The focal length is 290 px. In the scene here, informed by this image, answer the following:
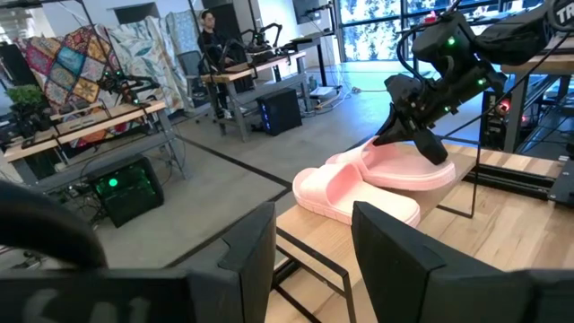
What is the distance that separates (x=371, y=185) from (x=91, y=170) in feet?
8.786

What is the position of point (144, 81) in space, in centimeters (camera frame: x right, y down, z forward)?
(-157.0, -90.3, 314.3)

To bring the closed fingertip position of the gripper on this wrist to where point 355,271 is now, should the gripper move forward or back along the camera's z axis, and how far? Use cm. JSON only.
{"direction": "forward", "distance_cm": 27.7}

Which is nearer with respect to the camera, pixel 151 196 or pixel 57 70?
pixel 151 196

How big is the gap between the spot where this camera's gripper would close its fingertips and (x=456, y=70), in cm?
43.6

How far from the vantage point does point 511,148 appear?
1.737m

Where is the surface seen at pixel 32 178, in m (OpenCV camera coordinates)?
(-2.095, 0.114, 2.347)

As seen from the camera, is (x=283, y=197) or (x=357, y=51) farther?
(x=357, y=51)

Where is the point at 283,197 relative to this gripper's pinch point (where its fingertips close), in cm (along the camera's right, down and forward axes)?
(-5.2, 25.4, 225.6)

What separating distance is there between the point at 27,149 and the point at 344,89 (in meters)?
4.014

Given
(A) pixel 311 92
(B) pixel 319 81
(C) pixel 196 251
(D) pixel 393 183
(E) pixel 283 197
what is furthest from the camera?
(B) pixel 319 81

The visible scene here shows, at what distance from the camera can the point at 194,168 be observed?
3304 millimetres

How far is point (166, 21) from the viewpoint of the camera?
475.6 cm

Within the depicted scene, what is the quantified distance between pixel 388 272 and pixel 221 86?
156.24 inches

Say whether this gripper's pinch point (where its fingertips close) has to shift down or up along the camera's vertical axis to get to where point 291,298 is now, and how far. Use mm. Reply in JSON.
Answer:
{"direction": "down", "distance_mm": 232}

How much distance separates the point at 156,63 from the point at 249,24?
1.870m

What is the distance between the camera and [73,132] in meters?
2.342

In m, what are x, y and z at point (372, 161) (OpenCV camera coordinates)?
(0.160, -0.006, 0.555)

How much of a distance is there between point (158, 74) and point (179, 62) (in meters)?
0.444

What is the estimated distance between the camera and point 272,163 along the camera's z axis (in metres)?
2.991

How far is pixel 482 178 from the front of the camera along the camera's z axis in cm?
74.9

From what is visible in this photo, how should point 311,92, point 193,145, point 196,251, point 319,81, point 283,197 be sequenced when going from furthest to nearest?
point 319,81, point 311,92, point 193,145, point 283,197, point 196,251

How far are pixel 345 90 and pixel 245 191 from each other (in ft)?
9.451

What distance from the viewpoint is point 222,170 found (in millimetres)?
3098

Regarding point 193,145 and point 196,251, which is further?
point 193,145

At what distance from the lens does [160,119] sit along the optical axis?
283.4 centimetres

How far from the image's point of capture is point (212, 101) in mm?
4048
